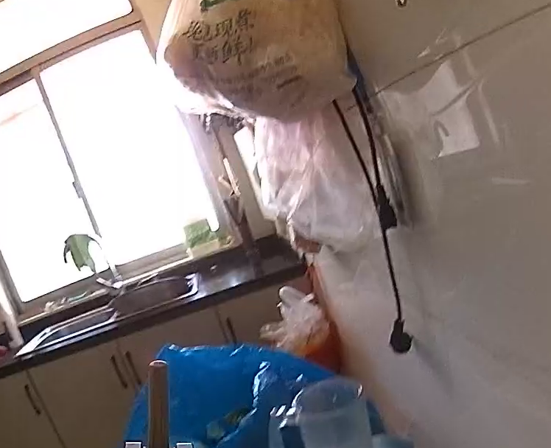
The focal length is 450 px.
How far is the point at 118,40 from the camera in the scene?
2.015m

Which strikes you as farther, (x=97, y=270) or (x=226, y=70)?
(x=97, y=270)

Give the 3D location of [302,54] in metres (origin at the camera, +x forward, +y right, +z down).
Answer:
(0.507, 0.041, -0.199)

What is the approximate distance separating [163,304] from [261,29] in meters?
1.209

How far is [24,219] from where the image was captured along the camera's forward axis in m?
1.995

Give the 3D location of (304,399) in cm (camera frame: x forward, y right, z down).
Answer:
(48.3, 3.8, 19.2)

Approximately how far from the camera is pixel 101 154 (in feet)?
6.653

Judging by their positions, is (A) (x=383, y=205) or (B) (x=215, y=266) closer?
(A) (x=383, y=205)

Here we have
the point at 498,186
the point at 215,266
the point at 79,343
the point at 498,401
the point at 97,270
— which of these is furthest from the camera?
the point at 215,266

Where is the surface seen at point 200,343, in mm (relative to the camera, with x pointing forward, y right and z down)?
(1486, -252, 404)

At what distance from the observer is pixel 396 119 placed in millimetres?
527

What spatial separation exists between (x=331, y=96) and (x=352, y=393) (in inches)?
13.75

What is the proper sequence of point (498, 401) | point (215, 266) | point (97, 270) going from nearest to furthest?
point (498, 401), point (97, 270), point (215, 266)

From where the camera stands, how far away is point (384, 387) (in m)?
0.926

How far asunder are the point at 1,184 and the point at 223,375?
175.3 centimetres

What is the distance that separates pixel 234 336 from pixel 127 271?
80.2 centimetres

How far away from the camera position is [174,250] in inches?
82.32

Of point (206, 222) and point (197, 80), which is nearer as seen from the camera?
point (197, 80)

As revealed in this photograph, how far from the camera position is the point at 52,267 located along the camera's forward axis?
2029 mm

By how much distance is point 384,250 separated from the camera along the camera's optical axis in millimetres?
724

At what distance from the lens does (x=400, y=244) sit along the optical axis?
2.117ft

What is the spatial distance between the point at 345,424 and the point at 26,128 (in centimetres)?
211.3

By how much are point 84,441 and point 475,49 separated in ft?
5.596
